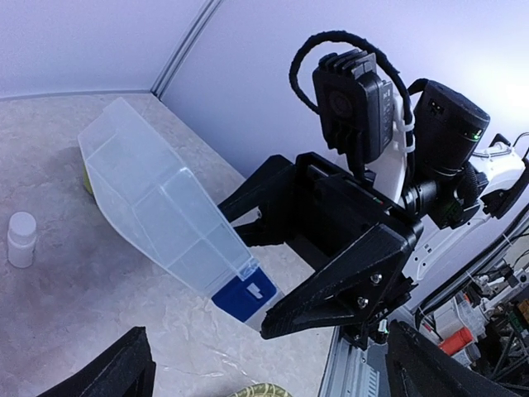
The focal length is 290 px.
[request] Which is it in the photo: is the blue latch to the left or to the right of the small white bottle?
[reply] Right
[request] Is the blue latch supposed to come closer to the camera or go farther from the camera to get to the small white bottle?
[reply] Farther
